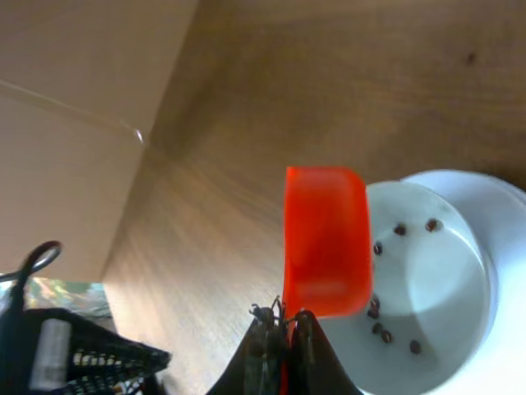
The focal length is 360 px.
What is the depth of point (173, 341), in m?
0.548
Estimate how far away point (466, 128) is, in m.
0.277
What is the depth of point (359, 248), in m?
0.113
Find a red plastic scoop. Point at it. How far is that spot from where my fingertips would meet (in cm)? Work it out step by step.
Where the fingertips would meet: pixel (290, 327), depth ≈ 9.5 cm
Red plastic scoop: pixel (328, 221), depth ≈ 11.4 cm
Forward = object depth - fingertip depth = 11.4 - 9.5 = 1.9 cm
Right of the fingertips ≈ 1.2 cm
Down from the fingertips ≈ -2.7 cm
Straight-line distance = sqrt(forward^2 + right^2 + down^2) = sqrt(1.9^2 + 1.2^2 + (-2.7)^2) = 3.5 cm
